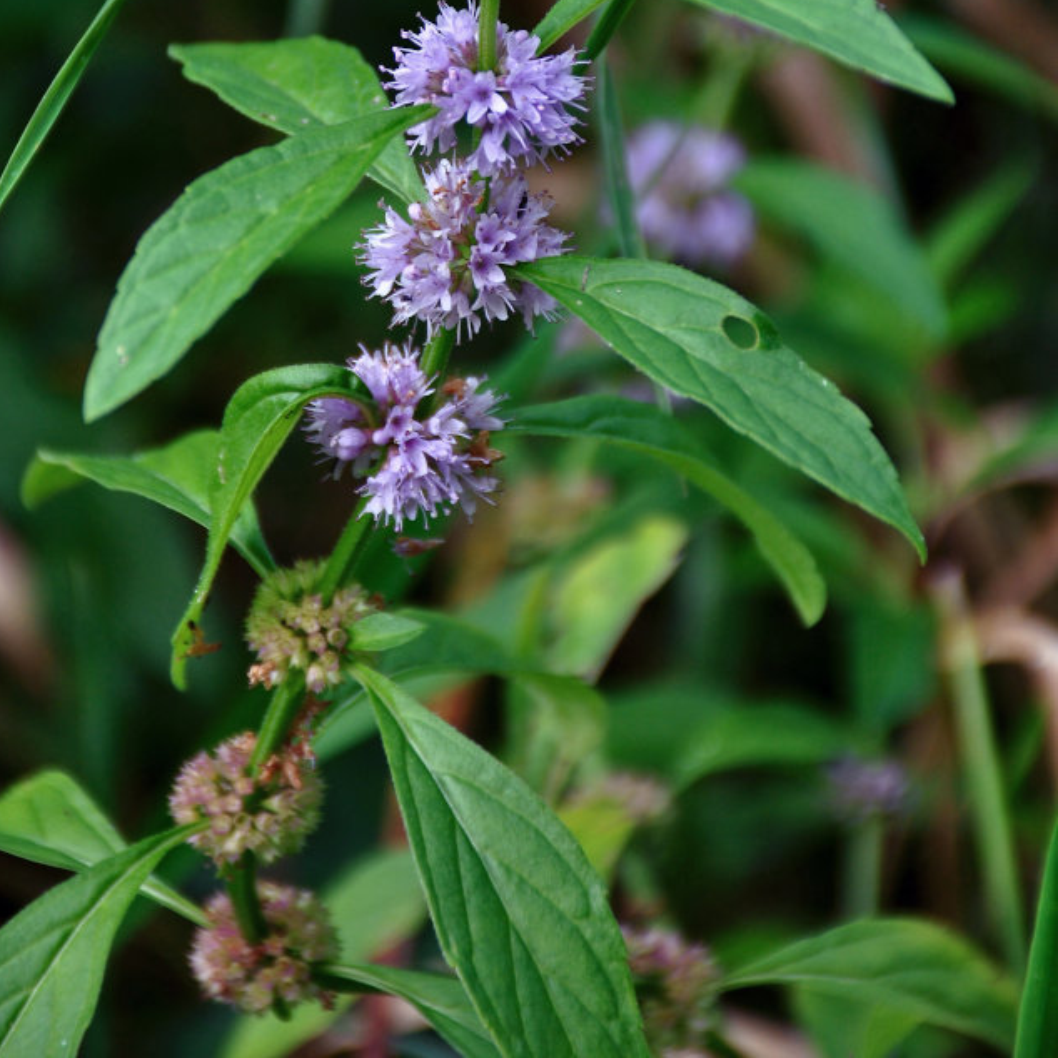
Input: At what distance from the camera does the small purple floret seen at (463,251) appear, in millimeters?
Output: 213 mm
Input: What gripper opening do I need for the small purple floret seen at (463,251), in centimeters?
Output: 1.9 cm
